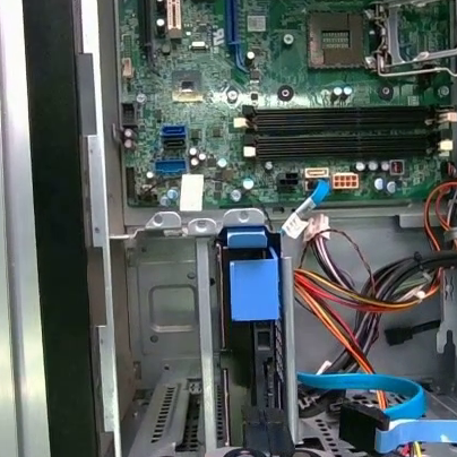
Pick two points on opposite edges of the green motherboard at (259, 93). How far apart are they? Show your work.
Physical size ≈ 24.3 cm
Edges: (122, 93), (449, 93)
Size in pixels = 449 - 122 = 327 px
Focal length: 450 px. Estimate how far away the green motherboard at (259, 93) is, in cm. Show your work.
Depth = focal length * physical size / size in pixels = 450 * 24.3 / 327 = 33.4 cm
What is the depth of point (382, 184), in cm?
32.9
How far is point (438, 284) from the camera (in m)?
0.306
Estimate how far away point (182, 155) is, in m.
0.330
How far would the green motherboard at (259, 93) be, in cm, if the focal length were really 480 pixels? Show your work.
Depth = focal length * physical size / size in pixels = 480 * 24.3 / 327 = 35.7 cm
